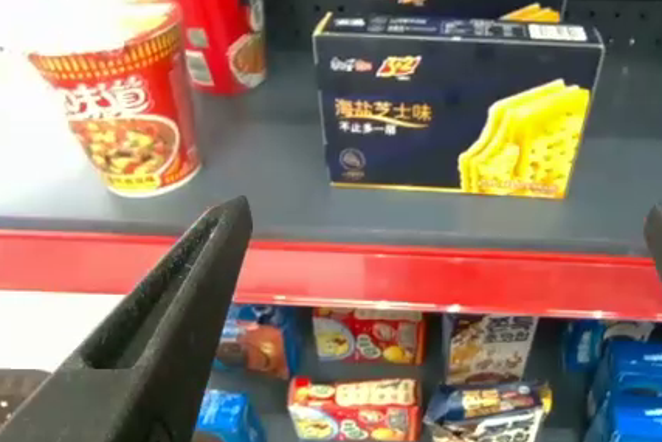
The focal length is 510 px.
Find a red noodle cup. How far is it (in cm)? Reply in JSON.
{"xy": [109, 62], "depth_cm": 25.0}
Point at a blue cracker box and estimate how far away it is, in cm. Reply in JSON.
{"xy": [455, 96], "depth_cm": 27.1}
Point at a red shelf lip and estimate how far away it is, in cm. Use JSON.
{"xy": [320, 275], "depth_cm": 28.4}
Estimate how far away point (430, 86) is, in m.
0.269
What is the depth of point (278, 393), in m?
0.621
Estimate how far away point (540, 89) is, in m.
0.263
